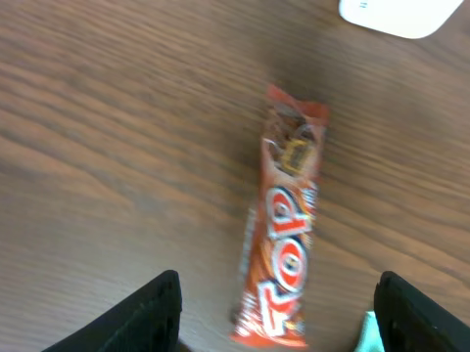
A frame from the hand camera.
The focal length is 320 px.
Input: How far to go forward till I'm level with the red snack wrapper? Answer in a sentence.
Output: Moving straight along its axis, the tool tip reaches the level of the red snack wrapper after 9.2 centimetres.
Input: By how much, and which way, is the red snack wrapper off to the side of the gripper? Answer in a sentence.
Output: With respect to the gripper tips, the lateral displacement of the red snack wrapper is 0.3 centimetres right.
